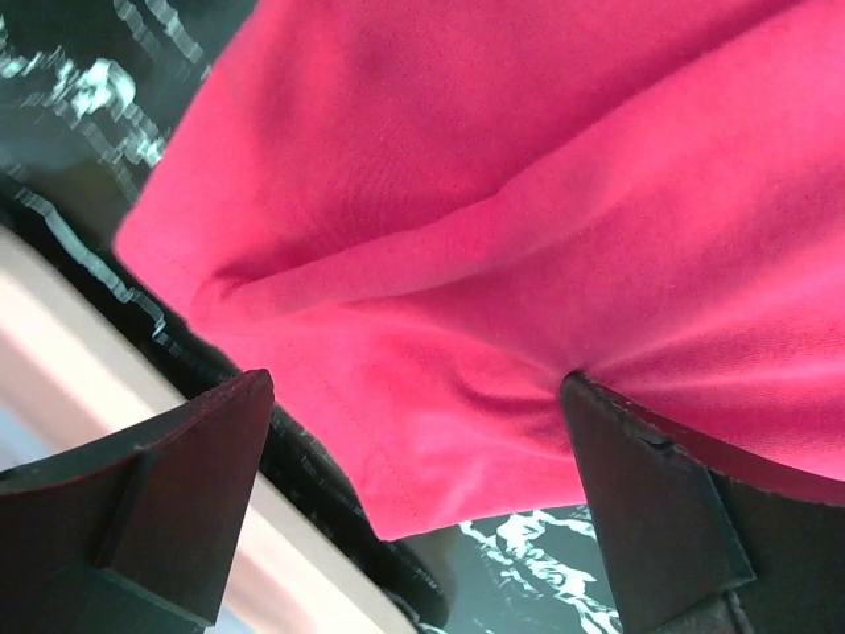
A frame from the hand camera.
In this picture, how far from the camera is the hem at column 417, row 396, in cm?
Answer:
about 16.6 cm
